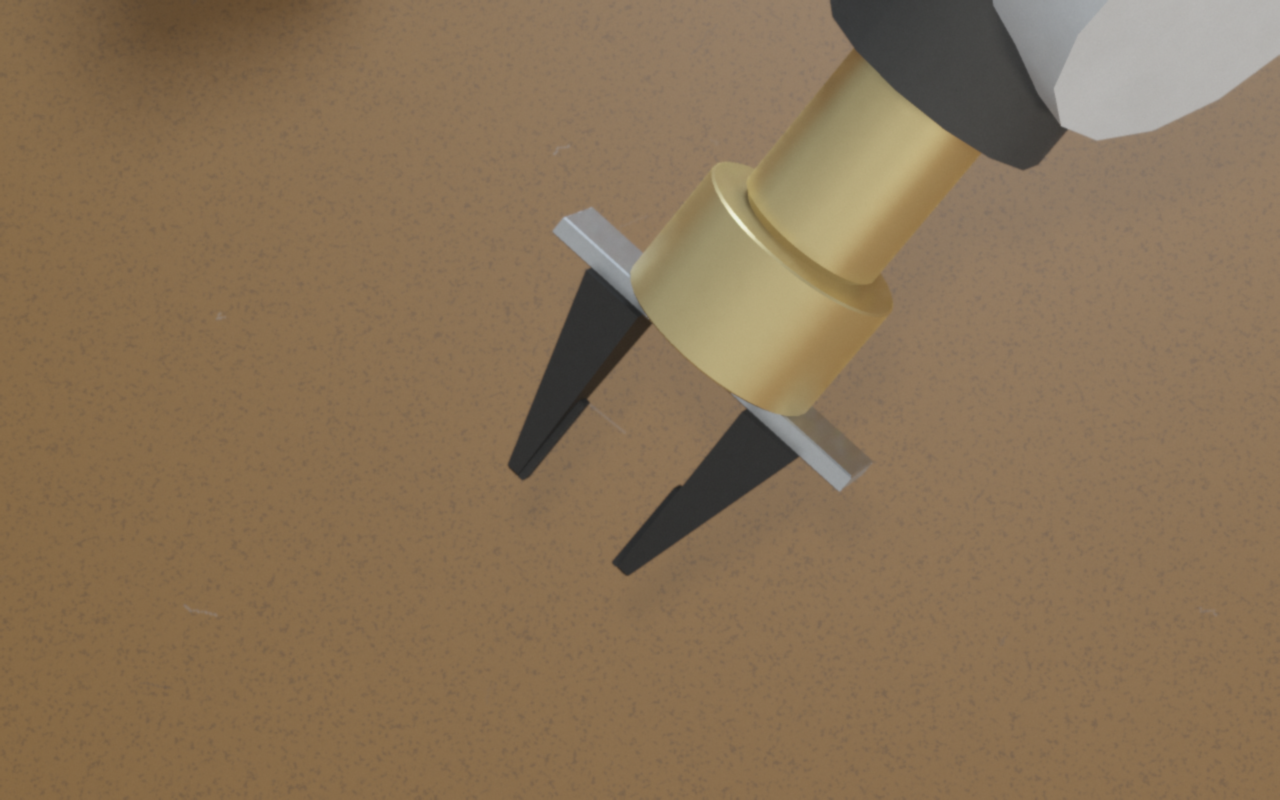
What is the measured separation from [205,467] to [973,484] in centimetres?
26.0

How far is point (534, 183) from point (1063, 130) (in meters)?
0.349

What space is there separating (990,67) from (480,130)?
0.386m

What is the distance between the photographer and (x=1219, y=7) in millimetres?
864

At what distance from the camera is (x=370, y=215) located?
1212 millimetres

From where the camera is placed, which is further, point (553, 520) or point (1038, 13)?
point (553, 520)

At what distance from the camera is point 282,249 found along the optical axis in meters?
1.206

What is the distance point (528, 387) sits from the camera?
1.178 m

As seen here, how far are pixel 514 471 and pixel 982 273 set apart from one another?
0.285m

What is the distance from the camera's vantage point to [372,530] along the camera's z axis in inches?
45.36

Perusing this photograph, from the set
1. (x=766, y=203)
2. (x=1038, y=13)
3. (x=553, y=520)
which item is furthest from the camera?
(x=553, y=520)

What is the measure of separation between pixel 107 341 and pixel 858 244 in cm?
37.1

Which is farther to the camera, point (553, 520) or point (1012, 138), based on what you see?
point (553, 520)

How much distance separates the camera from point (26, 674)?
112.9cm

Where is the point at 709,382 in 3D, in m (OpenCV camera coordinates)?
(0.024, -0.006, 1.178)

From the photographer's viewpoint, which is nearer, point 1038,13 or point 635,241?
point 1038,13

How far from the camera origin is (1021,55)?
2.851ft

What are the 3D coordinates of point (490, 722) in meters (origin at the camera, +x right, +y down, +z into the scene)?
(-0.049, 0.105, 1.118)

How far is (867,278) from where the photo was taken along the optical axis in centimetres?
91.9

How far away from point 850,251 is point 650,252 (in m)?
0.057

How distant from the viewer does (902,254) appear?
1.201 m

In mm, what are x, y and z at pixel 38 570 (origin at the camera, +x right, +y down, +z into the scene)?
(-201, 57, 1147)

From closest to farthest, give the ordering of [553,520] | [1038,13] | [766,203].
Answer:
[1038,13], [766,203], [553,520]
